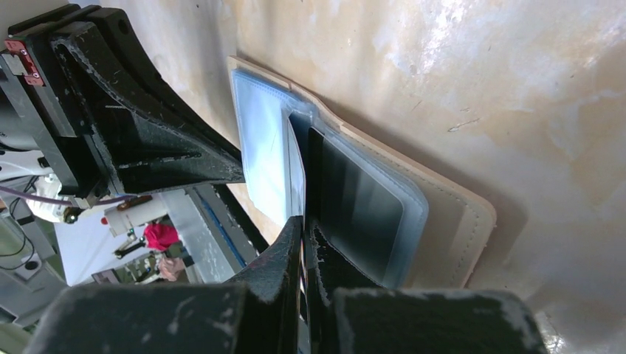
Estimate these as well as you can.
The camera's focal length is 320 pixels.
Input: For the point at column 390, row 151 and the point at column 359, row 206, which is farther from the camera?
Output: The point at column 359, row 206 is the farther one.
Input: Guess how far the point at column 410, row 36 is from the lens. Use mm. A rough figure will do.
Output: The camera is 88 millimetres from the point at column 410, row 36.
Input: Quick one: the point at column 302, row 93 nearer the lens than the point at column 492, row 254? Yes or no?
Output: no
Input: In three-dimensional space, how far apart are the point at column 155, row 246 and the point at column 492, row 254 (mm)? A rough figure will do.
Output: It comes to 3009 millimetres.
Input: Guess how far the point at column 444, row 139 is from the lens. Use mm. A rough figure will do.
Output: I'd say 92 millimetres.
Input: What's the camera's distance to the point at column 155, row 246 (mm)? A rough figure will do.
Output: Around 2700 millimetres.
